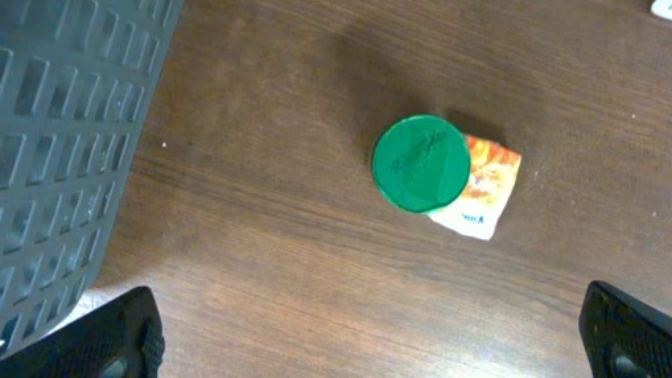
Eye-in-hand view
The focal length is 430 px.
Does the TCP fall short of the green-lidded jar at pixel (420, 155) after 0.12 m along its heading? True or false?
true

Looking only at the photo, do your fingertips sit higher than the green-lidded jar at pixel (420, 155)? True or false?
false

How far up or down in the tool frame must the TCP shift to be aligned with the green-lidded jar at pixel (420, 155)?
down 0.053 m

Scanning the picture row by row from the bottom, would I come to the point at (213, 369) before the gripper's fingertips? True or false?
true

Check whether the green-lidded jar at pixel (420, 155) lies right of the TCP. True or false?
true

